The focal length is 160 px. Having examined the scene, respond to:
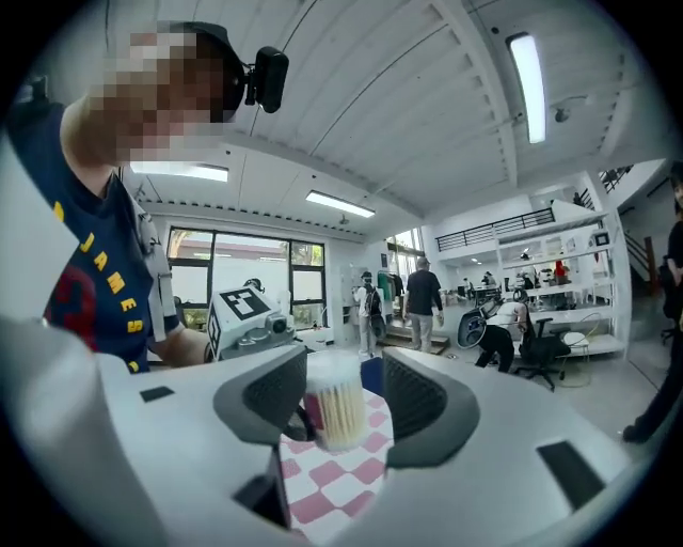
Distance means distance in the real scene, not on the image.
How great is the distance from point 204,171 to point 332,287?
327.9 centimetres

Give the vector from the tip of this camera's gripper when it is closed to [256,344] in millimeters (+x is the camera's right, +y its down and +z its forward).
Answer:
(-93, 35, 59)

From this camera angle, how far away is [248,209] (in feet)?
9.366

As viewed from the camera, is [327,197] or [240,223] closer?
[327,197]

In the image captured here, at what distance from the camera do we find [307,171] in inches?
69.09

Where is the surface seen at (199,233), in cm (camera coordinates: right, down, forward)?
(-310.6, -77.9, 278.2)

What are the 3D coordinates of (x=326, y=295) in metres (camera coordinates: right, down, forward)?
(-0.418, 0.676, 4.132)

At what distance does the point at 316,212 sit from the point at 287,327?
10.835 ft

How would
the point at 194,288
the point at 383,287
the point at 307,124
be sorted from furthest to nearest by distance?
the point at 383,287
the point at 194,288
the point at 307,124

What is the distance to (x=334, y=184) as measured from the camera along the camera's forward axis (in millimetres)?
2325

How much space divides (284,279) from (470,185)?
4.220m

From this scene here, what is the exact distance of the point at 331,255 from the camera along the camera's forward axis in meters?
4.149

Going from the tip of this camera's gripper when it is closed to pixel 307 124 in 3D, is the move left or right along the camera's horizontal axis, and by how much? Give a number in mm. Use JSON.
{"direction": "left", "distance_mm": 335}

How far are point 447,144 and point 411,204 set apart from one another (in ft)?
4.983

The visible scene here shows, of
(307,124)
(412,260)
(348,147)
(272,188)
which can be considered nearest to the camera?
(307,124)

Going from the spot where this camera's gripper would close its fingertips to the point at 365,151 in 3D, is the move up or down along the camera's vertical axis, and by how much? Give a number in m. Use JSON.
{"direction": "up", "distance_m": 1.481}

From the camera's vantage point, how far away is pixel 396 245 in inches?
218.28

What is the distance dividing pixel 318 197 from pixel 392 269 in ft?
13.172

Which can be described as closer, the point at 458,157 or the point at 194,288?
the point at 458,157

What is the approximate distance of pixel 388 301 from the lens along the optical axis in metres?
4.618

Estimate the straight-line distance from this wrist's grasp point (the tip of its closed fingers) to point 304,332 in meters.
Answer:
3.671

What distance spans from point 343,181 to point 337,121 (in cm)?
77.0

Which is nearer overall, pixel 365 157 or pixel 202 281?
pixel 365 157

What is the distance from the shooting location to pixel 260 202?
2.650m

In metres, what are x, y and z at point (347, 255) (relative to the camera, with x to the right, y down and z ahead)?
(0.144, -0.372, 4.421)

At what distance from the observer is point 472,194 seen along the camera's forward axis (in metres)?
2.387

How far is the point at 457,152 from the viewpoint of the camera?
154.1 centimetres
